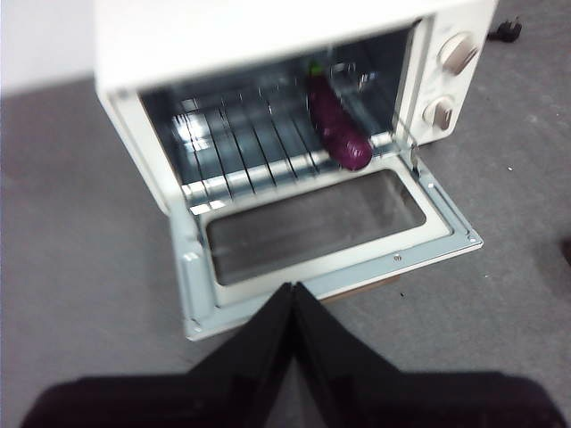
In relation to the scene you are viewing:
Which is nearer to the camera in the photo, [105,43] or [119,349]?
[105,43]

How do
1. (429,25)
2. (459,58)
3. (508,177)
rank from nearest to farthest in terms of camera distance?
(429,25) → (459,58) → (508,177)

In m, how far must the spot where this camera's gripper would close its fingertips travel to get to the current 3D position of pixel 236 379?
0.064

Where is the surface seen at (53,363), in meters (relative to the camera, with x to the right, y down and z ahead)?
(-0.234, 0.145, 0.396)

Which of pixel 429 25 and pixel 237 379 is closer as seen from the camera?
pixel 237 379

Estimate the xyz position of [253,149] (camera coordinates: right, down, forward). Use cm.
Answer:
(-4.9, -8.1, 50.4)

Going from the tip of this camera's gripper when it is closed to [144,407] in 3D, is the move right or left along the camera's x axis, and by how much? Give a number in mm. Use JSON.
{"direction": "left", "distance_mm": 20}

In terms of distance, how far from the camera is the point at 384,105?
491mm

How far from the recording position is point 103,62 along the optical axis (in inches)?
13.25

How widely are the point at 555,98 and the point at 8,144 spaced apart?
783mm

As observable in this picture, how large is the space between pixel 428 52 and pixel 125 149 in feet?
1.345

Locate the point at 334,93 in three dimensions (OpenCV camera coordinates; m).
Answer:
(0.045, -0.134, 0.446)

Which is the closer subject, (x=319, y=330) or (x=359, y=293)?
(x=319, y=330)

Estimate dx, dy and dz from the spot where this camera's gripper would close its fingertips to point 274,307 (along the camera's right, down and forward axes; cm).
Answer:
(-0.6, -0.5, -1.4)

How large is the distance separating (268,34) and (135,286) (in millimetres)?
293

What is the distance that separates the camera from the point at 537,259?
43.2cm

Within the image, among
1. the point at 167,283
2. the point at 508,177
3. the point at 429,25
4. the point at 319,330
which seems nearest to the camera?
the point at 319,330

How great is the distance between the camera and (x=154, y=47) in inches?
13.65

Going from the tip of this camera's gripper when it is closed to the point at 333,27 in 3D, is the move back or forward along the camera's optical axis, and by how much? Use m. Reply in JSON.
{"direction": "forward", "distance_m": 0.220}

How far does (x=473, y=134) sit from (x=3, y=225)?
61.1 centimetres

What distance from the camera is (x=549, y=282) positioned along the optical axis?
0.417 metres

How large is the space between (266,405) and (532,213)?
47.5 centimetres

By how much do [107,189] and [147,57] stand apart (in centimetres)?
24.3

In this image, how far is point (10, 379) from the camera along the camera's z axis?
0.389 meters

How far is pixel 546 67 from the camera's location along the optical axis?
24.19 inches

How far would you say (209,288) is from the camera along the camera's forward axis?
0.381 m

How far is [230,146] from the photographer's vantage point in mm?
508
